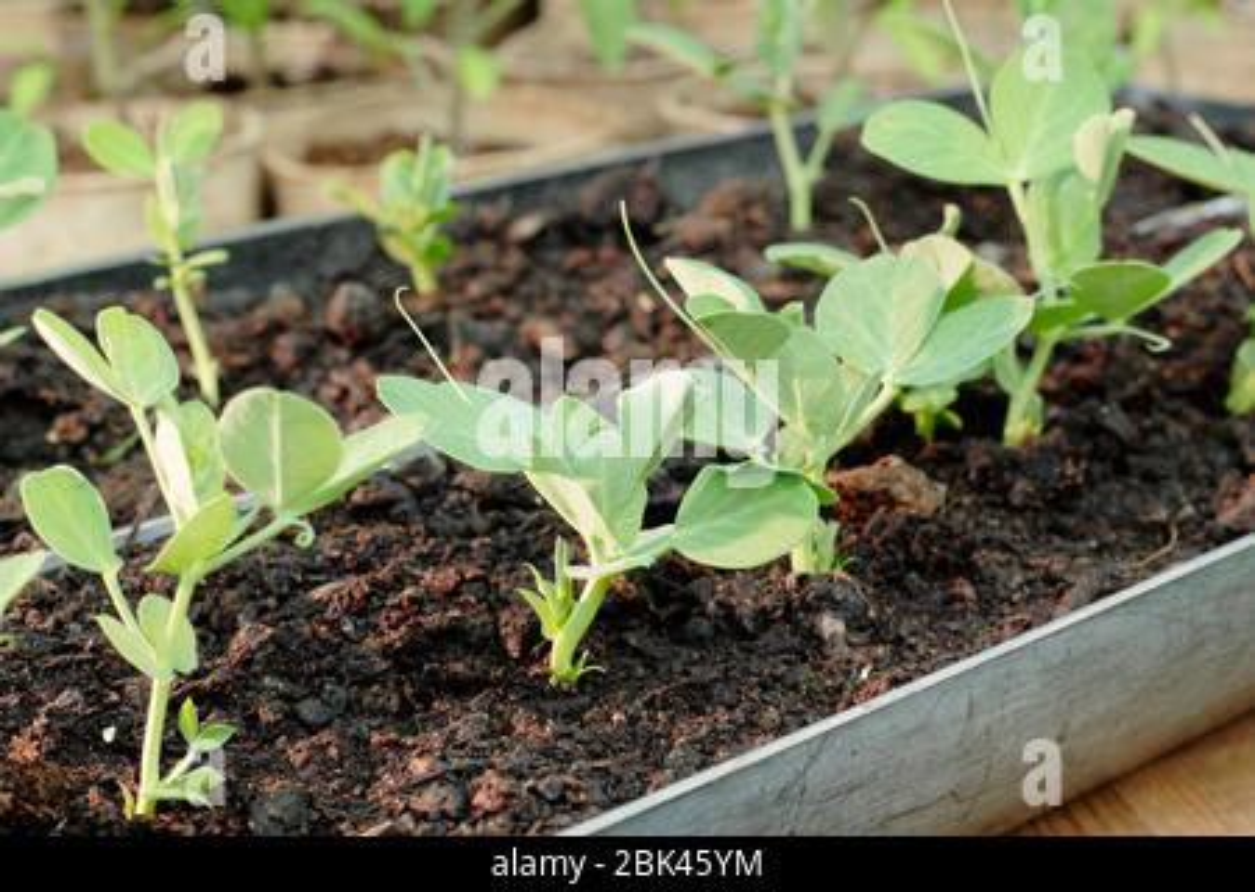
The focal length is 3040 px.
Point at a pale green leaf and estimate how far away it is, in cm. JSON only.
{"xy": [743, 517], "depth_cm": 44.3}
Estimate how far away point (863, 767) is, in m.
0.442
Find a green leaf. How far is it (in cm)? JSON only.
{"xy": [467, 422], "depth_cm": 44.3}
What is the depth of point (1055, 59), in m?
0.517
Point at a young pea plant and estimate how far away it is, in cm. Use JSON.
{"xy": [614, 483], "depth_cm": 43.2}
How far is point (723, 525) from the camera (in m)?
0.443
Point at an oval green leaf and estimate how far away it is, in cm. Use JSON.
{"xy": [280, 447], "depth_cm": 41.3}
